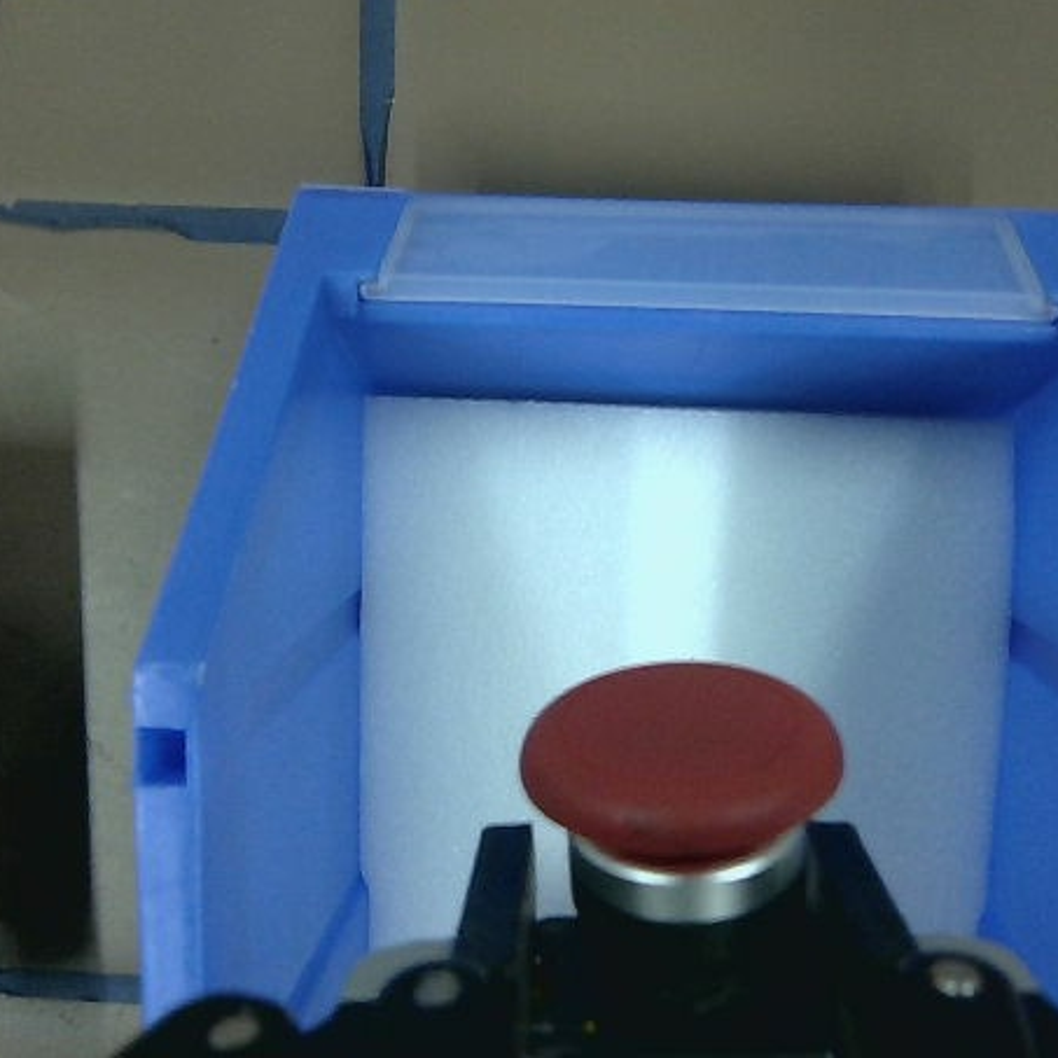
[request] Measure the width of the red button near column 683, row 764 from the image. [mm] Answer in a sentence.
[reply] Width-wise, the red button near column 683, row 764 comes in at 41 millimeters.
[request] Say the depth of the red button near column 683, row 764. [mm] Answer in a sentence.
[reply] From the lens, the red button near column 683, row 764 is about 136 millimeters away.
